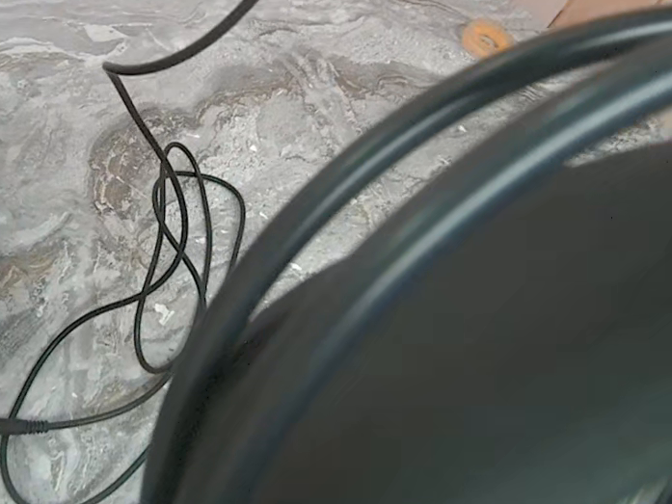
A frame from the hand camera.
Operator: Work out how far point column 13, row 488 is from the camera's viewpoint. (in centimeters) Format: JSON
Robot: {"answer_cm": 34.4}
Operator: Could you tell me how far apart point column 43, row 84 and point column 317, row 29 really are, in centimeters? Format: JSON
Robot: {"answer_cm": 26.6}
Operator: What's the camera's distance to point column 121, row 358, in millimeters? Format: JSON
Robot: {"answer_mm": 400}
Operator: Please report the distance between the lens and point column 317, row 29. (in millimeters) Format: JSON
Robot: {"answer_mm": 611}
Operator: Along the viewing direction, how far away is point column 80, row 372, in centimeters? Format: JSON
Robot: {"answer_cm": 38.6}
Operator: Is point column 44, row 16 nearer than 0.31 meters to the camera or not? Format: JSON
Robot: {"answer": false}
